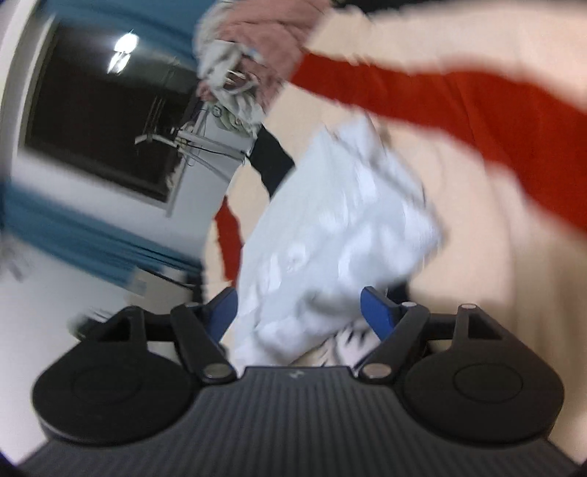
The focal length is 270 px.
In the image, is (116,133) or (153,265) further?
(153,265)

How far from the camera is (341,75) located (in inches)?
15.55

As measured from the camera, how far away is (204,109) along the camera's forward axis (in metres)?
1.497

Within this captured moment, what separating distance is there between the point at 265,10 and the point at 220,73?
1.163ft

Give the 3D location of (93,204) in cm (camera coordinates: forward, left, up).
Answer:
(157.7, 150.4, 17.4)

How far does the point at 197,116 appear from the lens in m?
1.575

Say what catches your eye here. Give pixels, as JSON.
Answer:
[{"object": "dark window", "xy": [103, 121]}]

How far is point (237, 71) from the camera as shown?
1042 mm

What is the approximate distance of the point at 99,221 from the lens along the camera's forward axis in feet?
5.248

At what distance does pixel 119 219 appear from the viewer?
1.693 metres

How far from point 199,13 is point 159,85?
56.4 cm

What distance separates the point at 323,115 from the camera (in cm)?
40.5

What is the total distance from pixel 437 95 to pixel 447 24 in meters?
0.134

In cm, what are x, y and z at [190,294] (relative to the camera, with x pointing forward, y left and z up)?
(155.9, 66.4, -40.9)

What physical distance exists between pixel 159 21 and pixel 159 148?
2.905 ft

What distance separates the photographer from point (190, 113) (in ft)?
5.179

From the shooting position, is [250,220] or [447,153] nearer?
[447,153]
